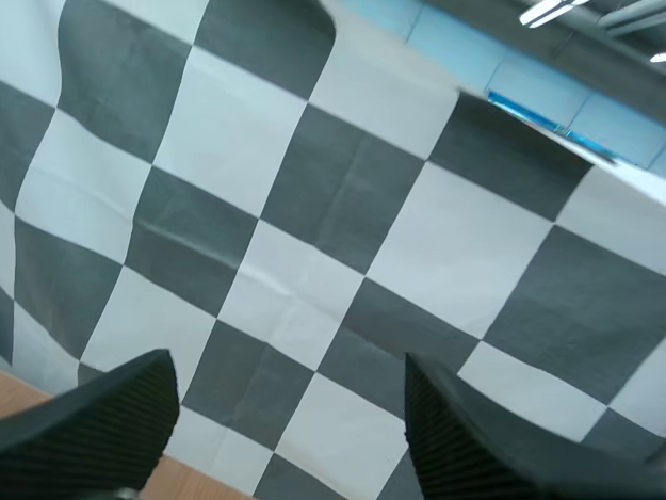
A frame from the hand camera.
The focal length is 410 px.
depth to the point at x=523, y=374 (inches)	19
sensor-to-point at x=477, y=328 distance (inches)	19
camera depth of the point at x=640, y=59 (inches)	146
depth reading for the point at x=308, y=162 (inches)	20
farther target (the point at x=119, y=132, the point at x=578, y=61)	point at x=578, y=61
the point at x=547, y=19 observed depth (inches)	148
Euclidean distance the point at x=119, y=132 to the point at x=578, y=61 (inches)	176
